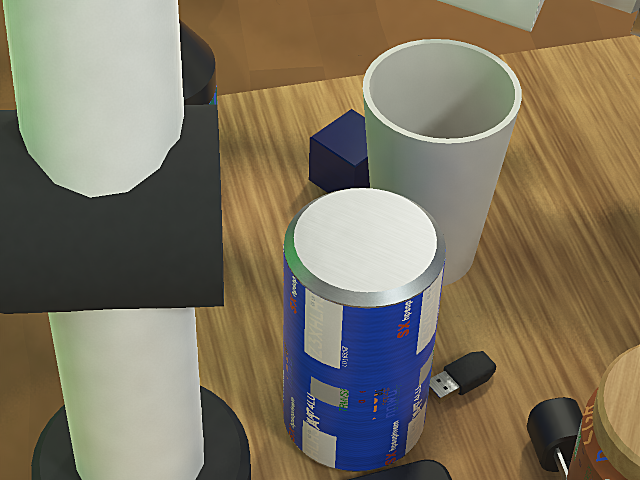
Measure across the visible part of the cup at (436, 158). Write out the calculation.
Real size ≈ 6.6 cm
Edges: (366, 137), (498, 177)
Apparent size = √((498 - 366)² + (177 - 137)²) = 138 px
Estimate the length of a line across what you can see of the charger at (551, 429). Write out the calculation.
Real size ≈ 3.3 cm
Edges: (542, 467), (560, 397)
Apparent size = √((560 - 542)² + (467 - 397)²) = 72 px
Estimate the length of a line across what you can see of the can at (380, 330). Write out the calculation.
Real size ≈ 6.4 cm
Edges: (283, 330), (435, 330)
Apparent size = 435 - 283 = 152 px
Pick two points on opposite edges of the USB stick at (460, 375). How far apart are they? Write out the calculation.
Real size ≈ 1.5 cm
Edges: (453, 362), (469, 390)
Apparent size = √((469 - 453)² + (390 - 362)²) = 32 px
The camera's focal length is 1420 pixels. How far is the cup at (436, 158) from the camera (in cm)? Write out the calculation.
Depth = focal length × real size / apparent size = 1420 × 6.6 / 138 = 67.9 cm
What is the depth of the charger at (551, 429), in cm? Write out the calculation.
Depth = focal length × real size / apparent size = 1420 × 3.3 / 72 = 65.1 cm
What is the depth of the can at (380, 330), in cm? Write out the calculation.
Depth = focal length × real size / apparent size = 1420 × 6.4 / 152 = 59.8 cm
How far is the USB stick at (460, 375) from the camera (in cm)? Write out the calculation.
Depth = focal length × real size / apparent size = 1420 × 1.5 / 32 = 66.6 cm
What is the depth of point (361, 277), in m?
0.561
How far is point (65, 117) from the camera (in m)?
0.447
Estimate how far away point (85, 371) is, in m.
0.525
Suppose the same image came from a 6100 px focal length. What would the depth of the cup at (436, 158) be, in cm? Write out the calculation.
Depth = focal length × real size / apparent size = 6100 × 6.6 / 138 = 291.7 cm
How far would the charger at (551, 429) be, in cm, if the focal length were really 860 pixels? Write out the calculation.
Depth = focal length × real size / apparent size = 860 × 3.3 / 72 = 39.4 cm
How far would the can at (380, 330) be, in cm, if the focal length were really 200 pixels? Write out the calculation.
Depth = focal length × real size / apparent size = 200 × 6.4 / 152 = 8.4 cm
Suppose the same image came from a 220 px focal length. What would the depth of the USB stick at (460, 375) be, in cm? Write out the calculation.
Depth = focal length × real size / apparent size = 220 × 1.5 / 32 = 10.3 cm
